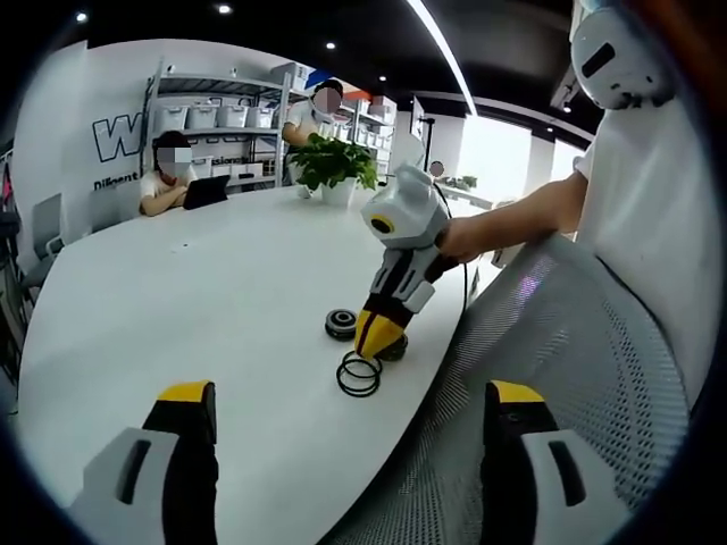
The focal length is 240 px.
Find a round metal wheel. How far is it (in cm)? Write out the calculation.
Pixel: (342, 324)
Edge pixels: (340, 309), (340, 340)
Size in pixels = 340 - 309 = 31 px
Actual size ≈ 3.9 cm
Distance = focal length × actual size / size in pixels = 240 × 3.9 / 31 = 30.2 cm
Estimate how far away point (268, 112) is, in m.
2.016
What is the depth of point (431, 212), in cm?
22.5
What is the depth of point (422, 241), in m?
0.233
